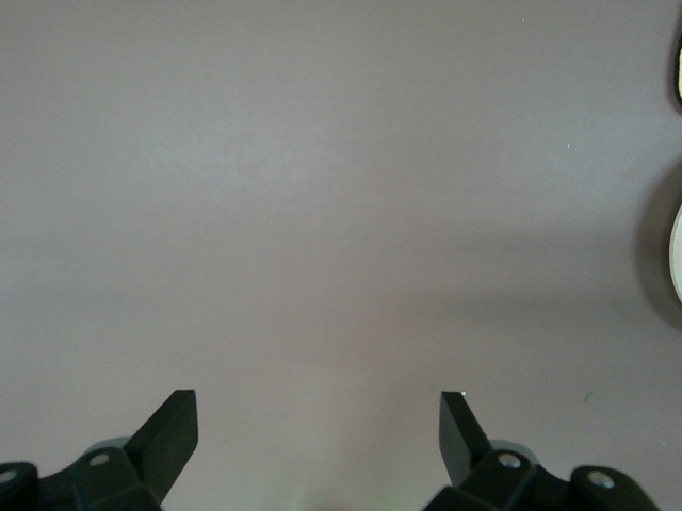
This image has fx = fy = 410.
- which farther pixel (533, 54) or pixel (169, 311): Pixel (169, 311)
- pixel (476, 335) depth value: 24.4 inches
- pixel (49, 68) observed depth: 23.5 inches
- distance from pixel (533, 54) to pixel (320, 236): 15.1 inches
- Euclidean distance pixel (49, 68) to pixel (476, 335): 29.2 inches
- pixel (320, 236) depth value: 24.0 inches
